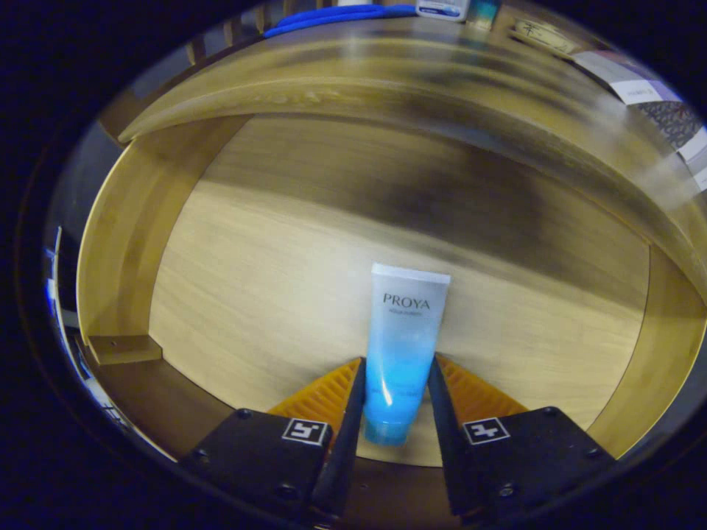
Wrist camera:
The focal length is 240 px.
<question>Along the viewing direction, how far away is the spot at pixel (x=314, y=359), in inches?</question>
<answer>Roughly 6.0 inches from the viewpoint.</answer>
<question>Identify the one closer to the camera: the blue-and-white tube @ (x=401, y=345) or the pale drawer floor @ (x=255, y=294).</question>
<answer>The blue-and-white tube sits closer.</answer>
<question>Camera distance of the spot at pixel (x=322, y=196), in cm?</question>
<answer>Approximately 16.1 centimetres.</answer>
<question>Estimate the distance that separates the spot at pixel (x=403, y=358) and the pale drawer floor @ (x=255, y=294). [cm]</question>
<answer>About 11.6 centimetres apart.</answer>
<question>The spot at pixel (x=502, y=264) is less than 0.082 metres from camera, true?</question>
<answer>No</answer>
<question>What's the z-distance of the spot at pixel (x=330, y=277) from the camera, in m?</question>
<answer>About 0.155 metres from the camera.</answer>
